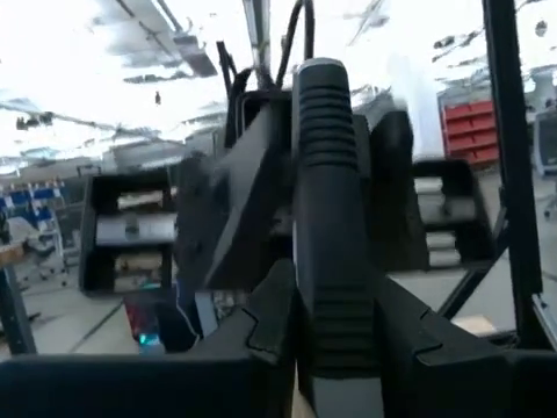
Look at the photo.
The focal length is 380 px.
The estimated depth of the point at column 123, row 266 from the camera is 17.0 centimetres.
The point at column 116, row 396 lies at roughly 3.5 centimetres from the camera.
The straight-line distance between the point at column 111, row 221 and the point at column 325, row 398 is 13.5 centimetres.
Of the point at column 34, row 344 and the point at column 154, row 239, the camera is closer to the point at column 154, row 239.
